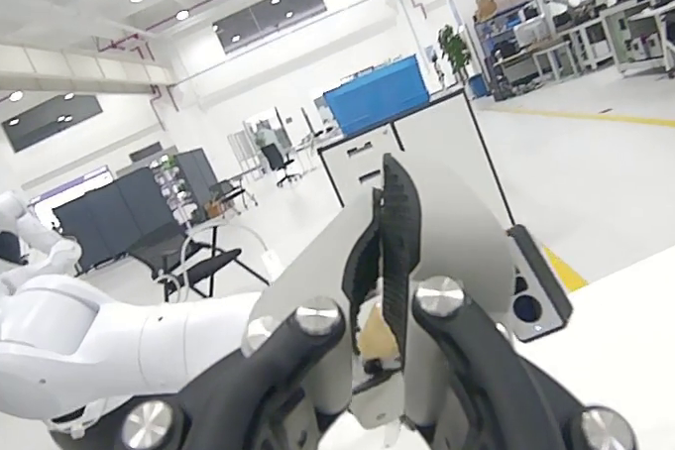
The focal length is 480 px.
Operator: Planning a pinch grasp on the blue box at (393, 89): how wide is it?
Robot: 0.21 meters
Operator: Let me know the length of the blue box at (393, 89).
Robot: 0.41 meters
Operator: Need depth of the blue box at (393, 89) from the camera.
Robot: 1.99 meters
